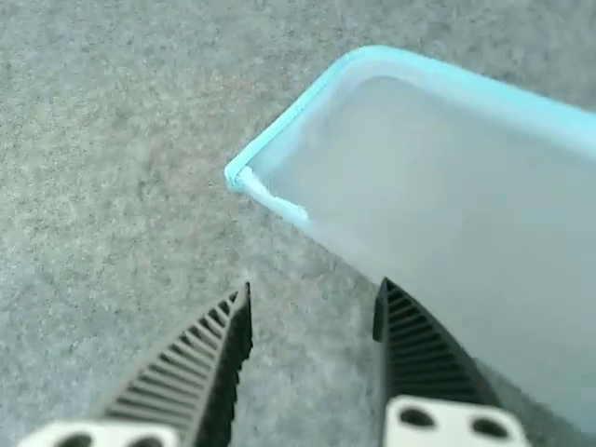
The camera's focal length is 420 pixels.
In this picture, how far from the camera is the spot at (316, 291)?
[a] 46.0 cm [b] 21.3 cm
b
Tell me how far it is between the spot at (93, 144) and the spot at (569, 424).
[a] 177.4 cm [b] 29.3 cm [c] 53.4 cm [d] 97.3 cm
b
What's the distance to the spot at (93, 144) from the camera position?
[a] 42.8 cm [b] 10.4 cm [c] 16.7 cm [d] 26.7 cm
d
Depth check: is the spot at (569, 424) in front of the spot at (47, 217) from the camera's point of view?
[a] Yes [b] No
a
how far between the spot at (316, 291) and the spot at (236, 213)
[a] 59.0 cm [b] 28.0 cm [c] 13.3 cm [d] 6.3 cm
d
Could you estimate how far the spot at (281, 336) is from the camera?
[a] 11.3 cm [b] 39.3 cm [c] 73.4 cm [d] 21.1 cm
d
